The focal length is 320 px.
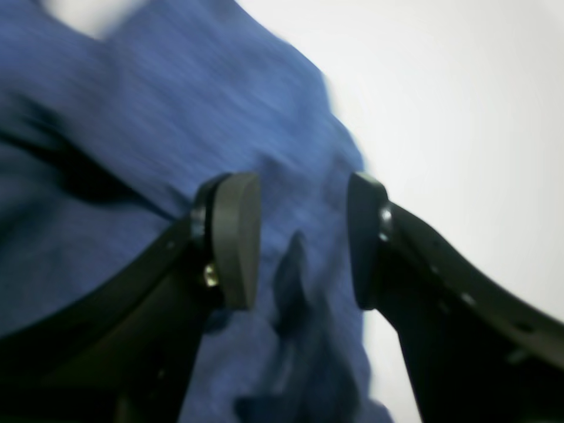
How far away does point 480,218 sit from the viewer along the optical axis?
22.6 centimetres

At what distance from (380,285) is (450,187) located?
176mm

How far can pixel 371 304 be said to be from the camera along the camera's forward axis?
90 millimetres

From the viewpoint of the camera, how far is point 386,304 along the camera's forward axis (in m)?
0.084

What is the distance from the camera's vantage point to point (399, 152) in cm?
22.3

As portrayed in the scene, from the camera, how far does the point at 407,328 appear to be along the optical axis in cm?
7.4

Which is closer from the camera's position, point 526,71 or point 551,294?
point 551,294

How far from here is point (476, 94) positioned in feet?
0.895

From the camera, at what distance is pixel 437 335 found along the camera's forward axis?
0.062 metres

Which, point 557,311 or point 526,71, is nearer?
point 557,311

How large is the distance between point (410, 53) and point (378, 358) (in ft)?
0.788

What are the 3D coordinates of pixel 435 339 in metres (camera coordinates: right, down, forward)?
(0.032, 0.027, 0.063)

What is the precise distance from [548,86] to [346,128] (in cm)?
28.6

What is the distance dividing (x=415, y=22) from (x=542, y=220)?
208 millimetres

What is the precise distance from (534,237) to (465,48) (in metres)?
0.189

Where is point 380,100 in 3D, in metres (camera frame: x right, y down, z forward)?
(0.074, -0.083, 0.235)

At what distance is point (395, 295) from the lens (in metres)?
0.078

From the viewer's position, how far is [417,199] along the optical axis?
21.3 cm

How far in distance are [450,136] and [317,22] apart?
135 mm

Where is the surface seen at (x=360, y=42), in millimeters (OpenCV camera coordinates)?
(62, -133, 247)
